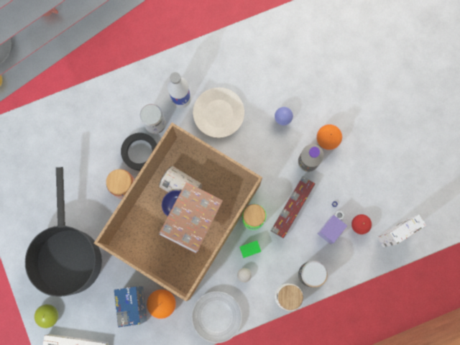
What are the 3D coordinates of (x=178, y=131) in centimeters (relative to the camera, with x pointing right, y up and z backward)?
(-14.7, 11.9, -197.9)

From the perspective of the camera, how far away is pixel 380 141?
211.2 centimetres

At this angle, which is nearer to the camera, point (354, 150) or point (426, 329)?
point (354, 150)

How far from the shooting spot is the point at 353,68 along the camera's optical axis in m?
2.15

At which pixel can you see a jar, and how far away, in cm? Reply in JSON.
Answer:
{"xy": [254, 216], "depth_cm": 196.1}

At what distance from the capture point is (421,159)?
2.10 metres

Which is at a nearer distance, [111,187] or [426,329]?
[111,187]

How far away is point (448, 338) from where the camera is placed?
2334 millimetres

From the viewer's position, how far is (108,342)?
2014 millimetres

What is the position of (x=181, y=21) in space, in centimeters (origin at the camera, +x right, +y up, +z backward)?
(-21.3, 66.1, -303.1)

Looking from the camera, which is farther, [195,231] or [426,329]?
[426,329]

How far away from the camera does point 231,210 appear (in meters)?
2.08

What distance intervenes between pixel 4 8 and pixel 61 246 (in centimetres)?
103.8

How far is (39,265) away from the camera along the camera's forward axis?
2054 millimetres

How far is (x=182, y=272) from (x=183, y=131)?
0.43 m

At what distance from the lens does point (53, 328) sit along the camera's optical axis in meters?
2.03

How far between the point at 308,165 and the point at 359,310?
1.07 metres

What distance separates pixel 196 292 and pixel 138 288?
0.636 feet
